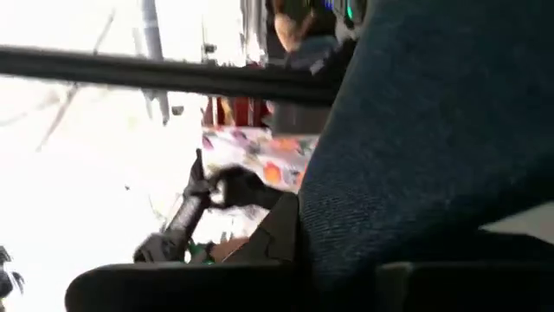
less depth (the spot at pixel (280, 87) vs the spot at pixel (429, 212)) ... spot at pixel (429, 212)
less depth (the spot at pixel (222, 75) vs the spot at pixel (282, 246)) ... spot at pixel (282, 246)
measured depth of the spot at pixel (477, 120) (inches) ... 3
the spot at pixel (418, 183) camera range (inches) ... 3
